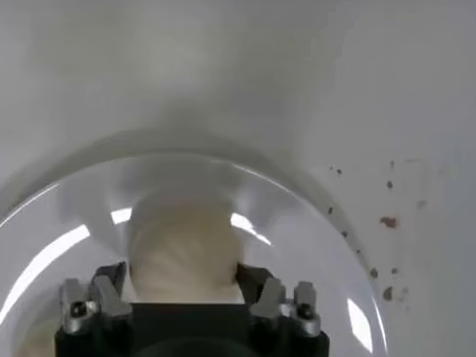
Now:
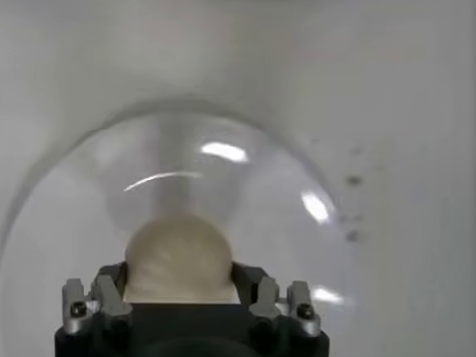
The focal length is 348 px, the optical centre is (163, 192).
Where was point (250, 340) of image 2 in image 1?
on the gripper
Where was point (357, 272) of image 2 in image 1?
[395, 340]
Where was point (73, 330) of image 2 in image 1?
on the gripper
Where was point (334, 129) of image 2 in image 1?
[362, 156]
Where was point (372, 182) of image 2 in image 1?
[414, 222]
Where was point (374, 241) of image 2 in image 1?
[417, 299]
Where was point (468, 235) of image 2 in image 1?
out of view
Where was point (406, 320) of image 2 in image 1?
out of view
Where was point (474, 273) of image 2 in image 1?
out of view
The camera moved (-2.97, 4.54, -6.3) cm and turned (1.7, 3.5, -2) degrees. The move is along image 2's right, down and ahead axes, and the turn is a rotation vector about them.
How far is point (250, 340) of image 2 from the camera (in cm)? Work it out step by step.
Same point in image 1: it moves with the camera, so can't triangulate
Depth by eye ≈ 14.2 cm
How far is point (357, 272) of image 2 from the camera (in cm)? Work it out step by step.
Same point in image 1: (395, 340)
Lens distortion: small
With the camera's turn undone = (395, 340) rotated by (-1.7, -3.5, 2) degrees = (363, 354)
Disparity in y = 354 − 272 = 82 px
Pixels from centre = 354 − 192 = 162 px
Depth = (focal length × move down − pixels from centre × move ahead) ÷ disparity = (348 × 4.54 − 162 × (-6.3)) ÷ 82 = (1579.92 − (-1020.6)) ÷ 82 = 2600.52 ÷ 82 = 31.7 cm
